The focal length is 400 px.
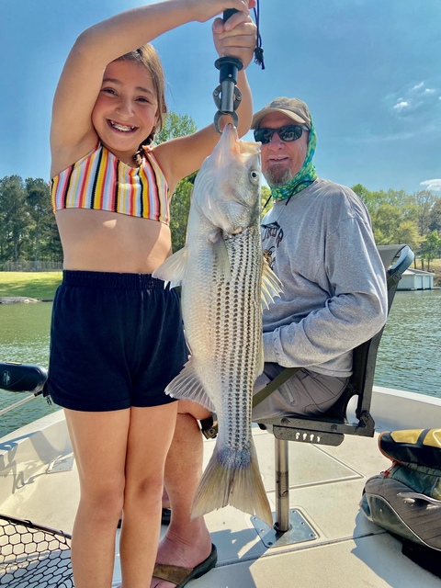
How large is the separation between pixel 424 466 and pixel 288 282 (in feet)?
4.41

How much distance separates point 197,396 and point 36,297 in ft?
119

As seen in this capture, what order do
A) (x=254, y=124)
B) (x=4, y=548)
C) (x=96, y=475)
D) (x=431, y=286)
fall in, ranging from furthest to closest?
1. (x=431, y=286)
2. (x=254, y=124)
3. (x=4, y=548)
4. (x=96, y=475)

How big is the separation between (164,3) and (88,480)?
199 cm

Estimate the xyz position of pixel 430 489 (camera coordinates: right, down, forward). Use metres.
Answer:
(1.20, 1.12, 2.26)

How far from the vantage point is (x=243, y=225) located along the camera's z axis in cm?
174

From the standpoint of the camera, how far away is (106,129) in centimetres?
180

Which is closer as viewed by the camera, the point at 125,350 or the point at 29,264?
the point at 125,350

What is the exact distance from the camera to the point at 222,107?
169 centimetres

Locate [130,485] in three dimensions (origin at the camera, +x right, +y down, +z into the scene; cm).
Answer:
(-39, 84, 174)

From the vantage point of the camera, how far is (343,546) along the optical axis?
239 centimetres

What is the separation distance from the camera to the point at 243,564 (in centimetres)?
225

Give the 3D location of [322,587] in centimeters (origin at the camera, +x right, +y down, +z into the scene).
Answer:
(54, 154, 208)

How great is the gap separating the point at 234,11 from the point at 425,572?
300 cm

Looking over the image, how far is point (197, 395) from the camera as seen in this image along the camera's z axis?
68.6 inches

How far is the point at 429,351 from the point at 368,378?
11.4 m

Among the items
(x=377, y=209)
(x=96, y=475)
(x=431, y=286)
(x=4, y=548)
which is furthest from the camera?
(x=377, y=209)

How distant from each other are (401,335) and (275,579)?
14.6m

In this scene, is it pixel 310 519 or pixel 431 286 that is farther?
pixel 431 286

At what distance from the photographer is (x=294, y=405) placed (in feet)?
7.78

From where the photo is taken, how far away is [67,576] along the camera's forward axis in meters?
2.00

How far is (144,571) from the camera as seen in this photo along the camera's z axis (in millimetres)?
1715

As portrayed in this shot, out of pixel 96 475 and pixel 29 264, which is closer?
pixel 96 475
